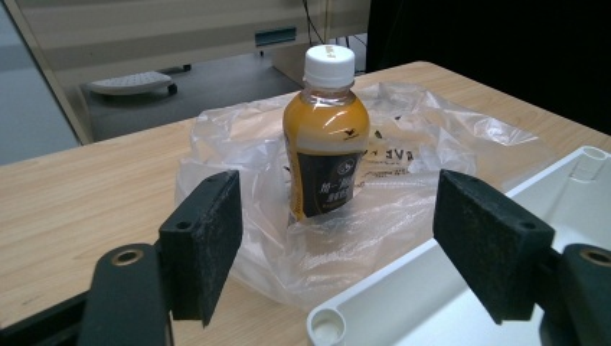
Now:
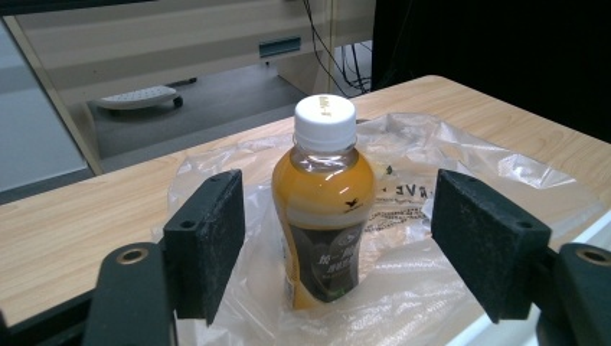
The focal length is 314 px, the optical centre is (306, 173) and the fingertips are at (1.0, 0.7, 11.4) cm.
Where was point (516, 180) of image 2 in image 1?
[489, 140]
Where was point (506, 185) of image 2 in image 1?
[481, 144]
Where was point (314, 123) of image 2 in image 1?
[322, 62]
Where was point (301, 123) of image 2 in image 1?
[311, 62]
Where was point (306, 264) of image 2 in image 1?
[309, 192]
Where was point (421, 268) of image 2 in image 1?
[406, 186]
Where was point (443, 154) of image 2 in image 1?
[427, 122]
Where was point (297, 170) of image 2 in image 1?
[305, 105]
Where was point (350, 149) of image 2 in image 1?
[349, 90]
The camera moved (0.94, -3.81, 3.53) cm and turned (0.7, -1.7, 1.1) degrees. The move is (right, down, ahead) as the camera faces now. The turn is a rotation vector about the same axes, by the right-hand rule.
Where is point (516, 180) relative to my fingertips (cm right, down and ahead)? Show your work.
Same point in image 1: (489, 140)
Lens distortion: small
Without the rotation = (489, 140) rotated by (-0.7, 1.7, -1.1) degrees = (501, 140)
Disparity in y = 140 - 180 = -40 px
Pixels from centre = 140 - 173 = -33 px
Depth = (focal length · move down - pixels from centre · move ahead) / disparity = (314 · (-3.81) - (-33) · 3.53) / (-40) = (-1196.34 - (-116.49)) / (-40) = -1079.85 / (-40) = 27.0 cm
Right of the camera ≈ 18.3 cm
Down from the camera ≈ 0.7 cm
From the fingertips = (right, down, depth) - fingertips = (18.3, 0.7, 27.0) - (1.0, 0.7, 11.4) = (17.3, 0.0, 15.6) cm
Between the fingers? no
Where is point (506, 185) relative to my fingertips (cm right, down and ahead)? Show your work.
Same point in image 1: (481, 144)
Lens distortion: small
Without the rotation = (481, 144) rotated by (-0.7, 1.7, -1.1) degrees = (493, 144)
Disparity in y = 144 - 185 = -41 px
Pixels from centre = 144 - 173 = -29 px
Depth = (focal length · move down - pixels from centre · move ahead) / disparity = (314 · (-3.81) - (-29) · 3.53) / (-41) = (-1196.34 - (-102.37)) / (-41) = -1093.97 / (-41) = 26.7 cm
Right of the camera ≈ 17.2 cm
Down from the camera ≈ 1.0 cm
From the fingertips = (right, down, depth) - fingertips = (17.2, 1.0, 26.7) - (1.0, 0.7, 11.4) = (16.2, 0.3, 15.3) cm
Between the fingers? no
